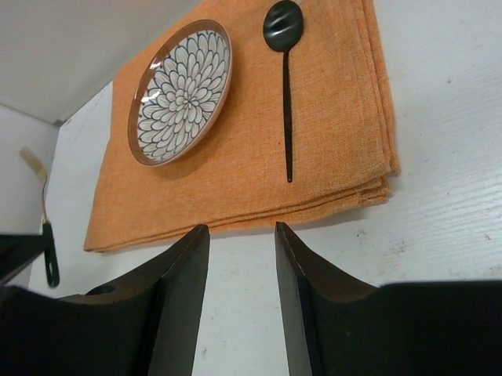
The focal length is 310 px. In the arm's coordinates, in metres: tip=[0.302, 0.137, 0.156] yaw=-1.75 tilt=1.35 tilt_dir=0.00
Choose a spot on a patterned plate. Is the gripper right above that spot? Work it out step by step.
Patterned plate: at (182, 92)
Going straight down, the gripper lands at: (352, 265)
Gap right in the picture: about -0.199 m
Gap up in the picture: about 0.261 m
Picture right, in the arm's axes = (cos(yaw), sin(yaw)) = (cos(-1.75), sin(-1.75)) = (-0.178, -0.984)
Picture up, in the arm's axes = (-sin(yaw), cos(yaw)) = (0.984, -0.178)
Move = gap right * picture right + gap up * picture up = -0.199 * (-0.178, -0.984) + 0.261 * (0.984, -0.178) = (0.292, 0.149) m
Goal = tip + move = (0.302, 0.137) + (0.292, 0.149) = (0.594, 0.286) m
Length of the move = sqrt(0.292^2 + 0.149^2) = 0.328 m
Lined up (within 0.02 m)? 0.328 >= 0.02, so no
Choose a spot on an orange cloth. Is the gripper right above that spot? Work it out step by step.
Orange cloth: at (227, 184)
Going straight down, the gripper lands at: (352, 265)
Gap right in the picture: about -0.117 m
Gap up in the picture: about 0.097 m
Picture right, in the arm's axes = (cos(yaw), sin(yaw)) = (cos(-1.75), sin(-1.75)) = (-0.178, -0.984)
Picture up, in the arm's axes = (-sin(yaw), cos(yaw)) = (0.984, -0.178)
Move = gap right * picture right + gap up * picture up = -0.117 * (-0.178, -0.984) + 0.097 * (0.984, -0.178) = (0.116, 0.098) m
Goal = tip + move = (0.302, 0.137) + (0.116, 0.098) = (0.418, 0.235) m
Length of the move = sqrt(0.116^2 + 0.098^2) = 0.152 m
Lined up (within 0.02 m)? 0.152 >= 0.02, so no
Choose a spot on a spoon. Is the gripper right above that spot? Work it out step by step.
Spoon: at (283, 25)
Going straight down, the gripper lands at: (352, 265)
Gap right in the picture: about -0.024 m
Gap up in the picture: about 0.250 m
Picture right, in the arm's axes = (cos(yaw), sin(yaw)) = (cos(-1.75), sin(-1.75)) = (-0.178, -0.984)
Picture up, in the arm's axes = (-sin(yaw), cos(yaw)) = (0.984, -0.178)
Move = gap right * picture right + gap up * picture up = -0.024 * (-0.178, -0.984) + 0.250 * (0.984, -0.178) = (0.250, -0.021) m
Goal = tip + move = (0.302, 0.137) + (0.250, -0.021) = (0.552, 0.116) m
Length of the move = sqrt(0.250^2 + (-0.021)^2) = 0.251 m
Lined up (within 0.02 m)? 0.251 >= 0.02, so no
